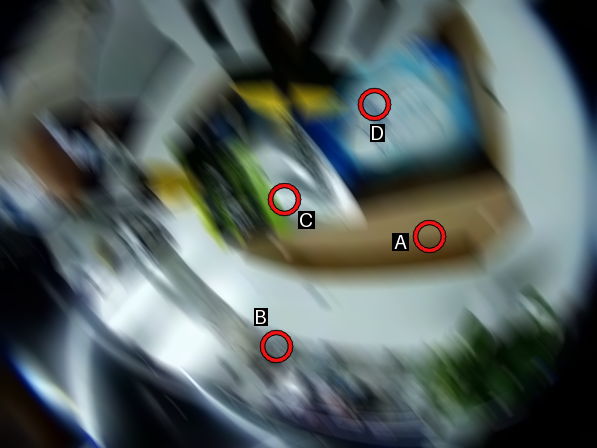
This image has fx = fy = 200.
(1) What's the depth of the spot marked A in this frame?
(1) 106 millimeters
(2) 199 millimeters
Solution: (2) 199 millimeters
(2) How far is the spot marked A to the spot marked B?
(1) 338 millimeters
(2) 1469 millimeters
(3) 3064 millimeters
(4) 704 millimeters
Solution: (3) 3064 millimeters
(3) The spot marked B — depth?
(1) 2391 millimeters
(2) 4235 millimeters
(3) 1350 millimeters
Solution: (1) 2391 millimeters
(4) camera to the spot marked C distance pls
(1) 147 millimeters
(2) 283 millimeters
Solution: (1) 147 millimeters
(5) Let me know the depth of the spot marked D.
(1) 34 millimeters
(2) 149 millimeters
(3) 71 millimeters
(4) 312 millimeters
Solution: (2) 149 millimeters
